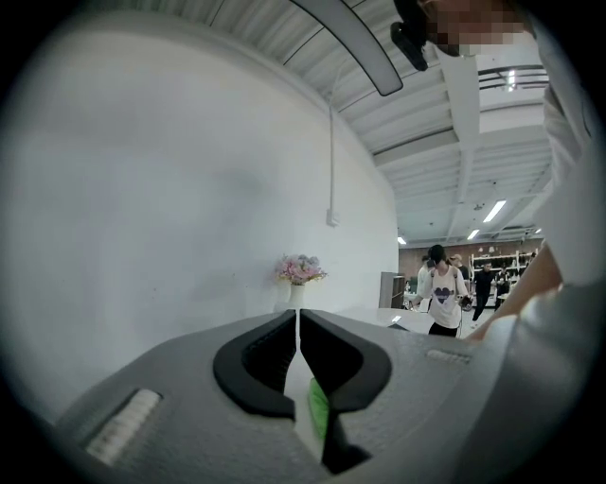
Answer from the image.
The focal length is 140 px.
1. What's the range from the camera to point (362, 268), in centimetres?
approx. 111.3 cm
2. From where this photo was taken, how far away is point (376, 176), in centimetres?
approx. 163.7 cm
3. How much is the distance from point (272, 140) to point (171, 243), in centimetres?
approx. 62.2 cm
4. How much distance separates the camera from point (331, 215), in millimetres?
approx. 815 mm
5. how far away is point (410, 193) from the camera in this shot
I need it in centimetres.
approx. 233.2 cm
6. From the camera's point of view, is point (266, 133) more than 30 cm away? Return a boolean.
true
